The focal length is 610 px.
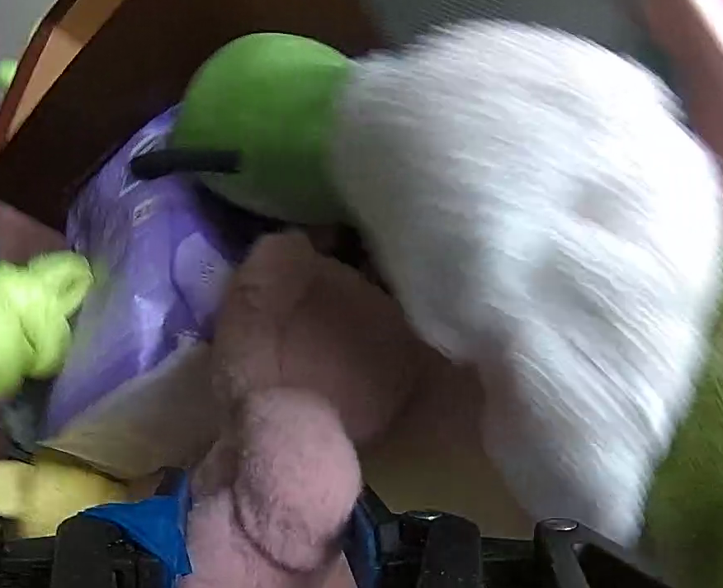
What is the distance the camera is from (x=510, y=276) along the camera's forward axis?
11.1 cm

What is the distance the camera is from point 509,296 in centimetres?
11.1

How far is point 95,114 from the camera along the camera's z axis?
0.805 feet

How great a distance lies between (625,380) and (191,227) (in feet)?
0.58

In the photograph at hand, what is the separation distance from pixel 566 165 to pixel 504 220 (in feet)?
0.06

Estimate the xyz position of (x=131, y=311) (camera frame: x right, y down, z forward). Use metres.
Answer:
(-0.082, 0.006, 0.212)

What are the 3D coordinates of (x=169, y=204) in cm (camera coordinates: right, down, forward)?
(-7.5, -3.6, 23.6)

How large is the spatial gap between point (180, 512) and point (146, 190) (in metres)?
0.16

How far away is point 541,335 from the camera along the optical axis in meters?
0.11

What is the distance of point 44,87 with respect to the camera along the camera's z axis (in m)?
0.40

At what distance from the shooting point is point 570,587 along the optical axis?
0.07 meters

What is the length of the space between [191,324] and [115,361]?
0.03 meters

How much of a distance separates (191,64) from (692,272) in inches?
8.09

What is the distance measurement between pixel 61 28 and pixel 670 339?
461mm

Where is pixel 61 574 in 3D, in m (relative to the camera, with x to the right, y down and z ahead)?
(-0.037, 0.036, 0.066)

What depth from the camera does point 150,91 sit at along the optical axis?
0.795 ft

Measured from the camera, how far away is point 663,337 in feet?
0.34

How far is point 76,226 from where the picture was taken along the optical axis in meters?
0.28
